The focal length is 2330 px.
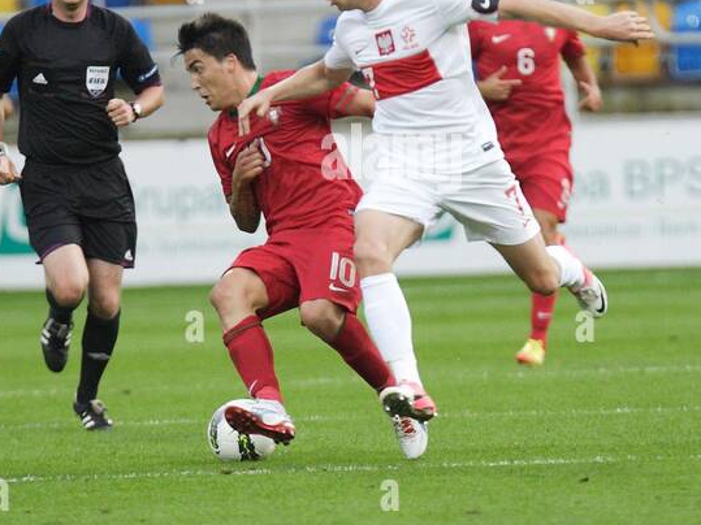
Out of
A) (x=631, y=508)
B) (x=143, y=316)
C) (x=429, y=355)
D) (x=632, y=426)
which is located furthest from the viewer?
(x=143, y=316)

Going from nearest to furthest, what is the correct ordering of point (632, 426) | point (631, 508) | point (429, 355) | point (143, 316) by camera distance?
1. point (631, 508)
2. point (632, 426)
3. point (429, 355)
4. point (143, 316)

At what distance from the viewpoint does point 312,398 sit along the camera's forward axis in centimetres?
1236

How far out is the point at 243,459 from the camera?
380 inches

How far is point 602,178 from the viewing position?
20766 mm

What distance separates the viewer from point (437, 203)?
9.70 metres

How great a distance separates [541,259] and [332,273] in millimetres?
1220

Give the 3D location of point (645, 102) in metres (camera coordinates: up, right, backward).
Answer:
(1.50, 2.76, -21.77)

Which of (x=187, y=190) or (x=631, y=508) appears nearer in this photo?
(x=631, y=508)

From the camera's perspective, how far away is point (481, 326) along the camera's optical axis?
1651 cm

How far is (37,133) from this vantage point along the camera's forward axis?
36.7ft

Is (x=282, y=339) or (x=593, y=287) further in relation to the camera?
(x=282, y=339)

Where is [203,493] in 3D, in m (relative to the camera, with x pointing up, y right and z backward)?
(-0.86, -0.55, -8.75)

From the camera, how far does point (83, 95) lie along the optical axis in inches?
439

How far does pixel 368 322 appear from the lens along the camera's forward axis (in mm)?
9358

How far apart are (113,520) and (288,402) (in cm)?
412

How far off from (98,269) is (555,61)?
3.94 metres

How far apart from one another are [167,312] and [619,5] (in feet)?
18.5

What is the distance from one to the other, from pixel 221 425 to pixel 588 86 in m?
4.61

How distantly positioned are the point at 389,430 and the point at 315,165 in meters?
1.56

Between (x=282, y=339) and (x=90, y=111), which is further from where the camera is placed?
(x=282, y=339)

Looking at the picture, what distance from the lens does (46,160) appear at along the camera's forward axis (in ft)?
36.6

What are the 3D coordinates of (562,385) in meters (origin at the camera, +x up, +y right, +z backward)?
(-0.65, 1.12, -12.36)
